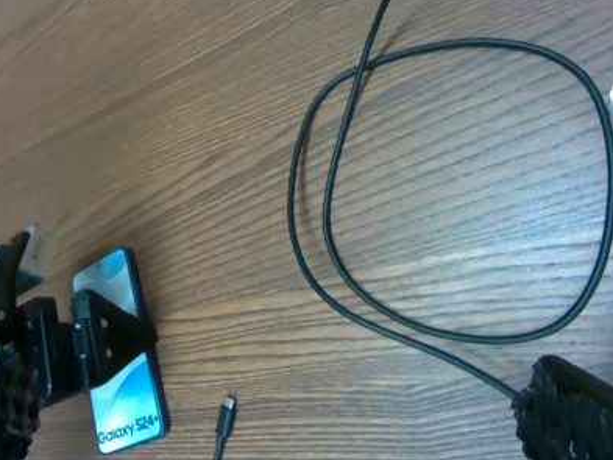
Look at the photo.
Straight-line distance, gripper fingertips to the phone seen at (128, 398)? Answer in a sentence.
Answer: I estimate 35.5 cm.
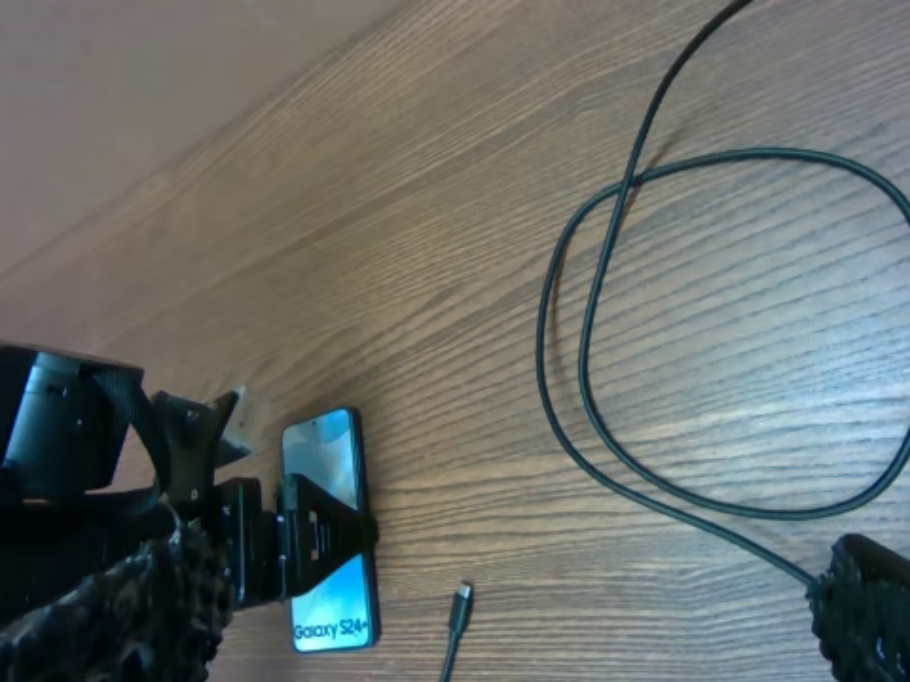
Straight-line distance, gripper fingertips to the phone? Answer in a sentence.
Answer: I estimate 36.2 cm.
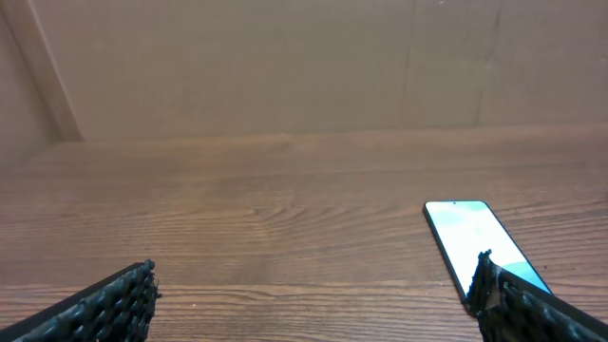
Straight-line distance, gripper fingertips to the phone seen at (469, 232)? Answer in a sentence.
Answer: I estimate 30.2 cm.
